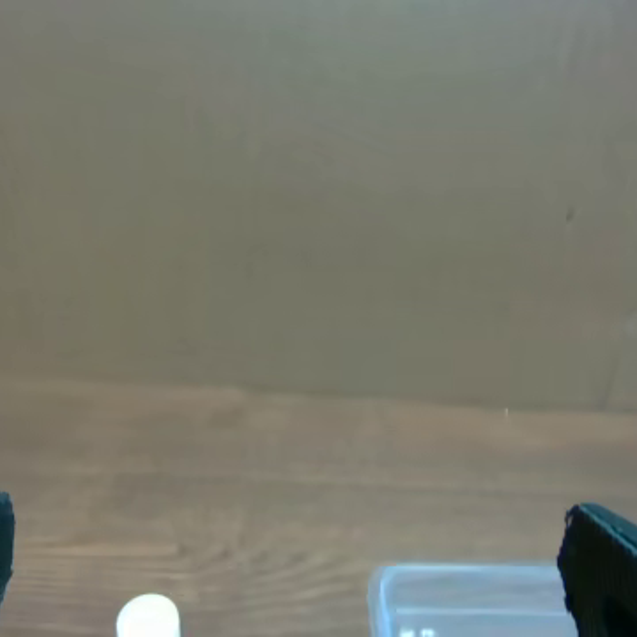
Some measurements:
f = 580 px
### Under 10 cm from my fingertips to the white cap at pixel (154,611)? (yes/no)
No

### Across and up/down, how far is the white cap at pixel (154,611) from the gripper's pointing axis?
6.3 cm to the left and 17.9 cm down

